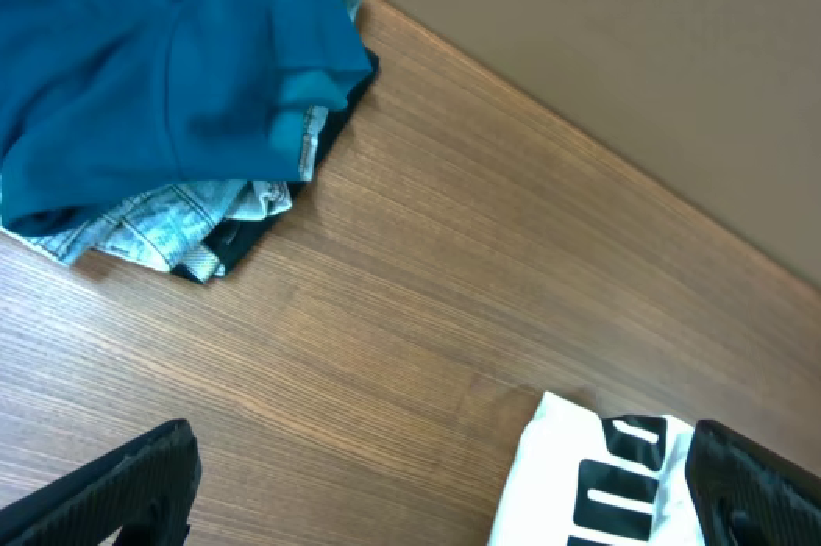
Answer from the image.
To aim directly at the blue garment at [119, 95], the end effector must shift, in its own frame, up.
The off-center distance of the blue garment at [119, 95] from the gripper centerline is 18 cm to the left.
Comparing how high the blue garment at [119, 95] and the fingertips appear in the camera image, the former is higher.
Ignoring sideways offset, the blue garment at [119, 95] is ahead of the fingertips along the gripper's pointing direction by 22 cm.
